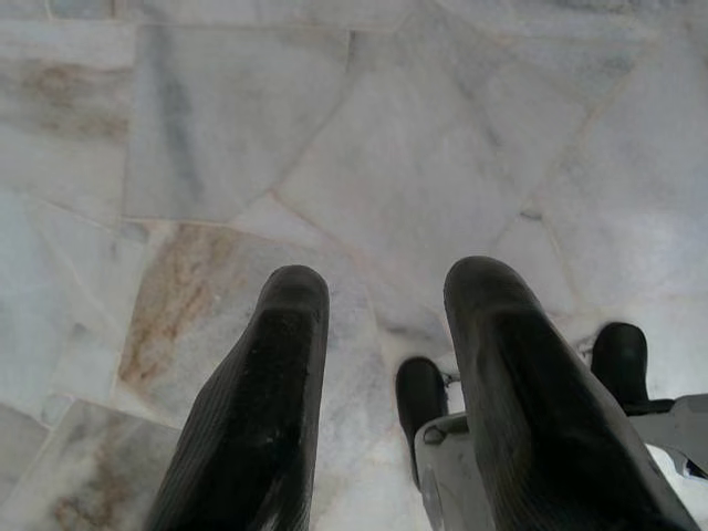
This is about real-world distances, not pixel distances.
Q: Next, the distance between the point at (596,264) and the point at (453,18).
A: 42.0 centimetres.
Q: Taking depth into account, what's the distance between the point at (188,172) and the point at (429,353)?
A: 45.0 centimetres.
Q: How far is the point at (9,410) located from the point at (65,373)?
A: 10.4 centimetres.
Q: From where this photo was taken, how far away is the point at (571,208)?
A: 64.5 centimetres.
Q: What's the z-distance of the point at (429,353) from the camera?
A: 64.6 centimetres.
